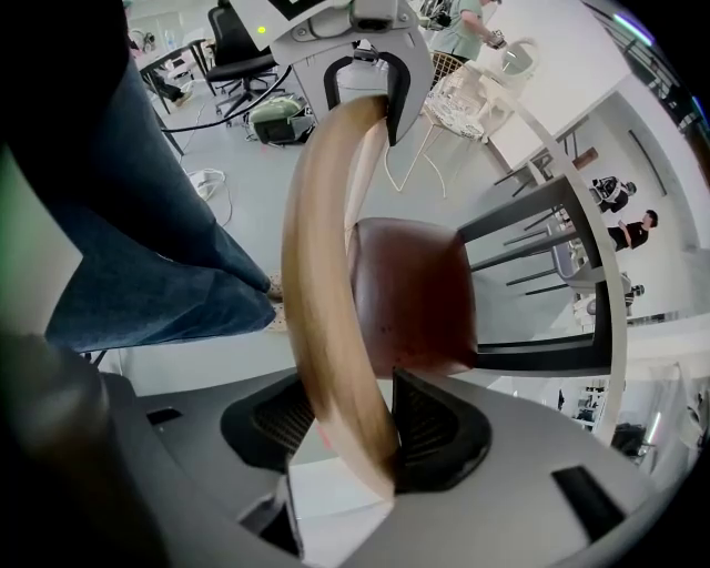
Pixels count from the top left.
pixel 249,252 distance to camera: 69.2 cm
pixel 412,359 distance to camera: 26.7 cm
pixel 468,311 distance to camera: 35.7 cm
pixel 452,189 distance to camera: 104.9 cm
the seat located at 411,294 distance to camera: 34.0 cm
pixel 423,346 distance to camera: 29.7 cm
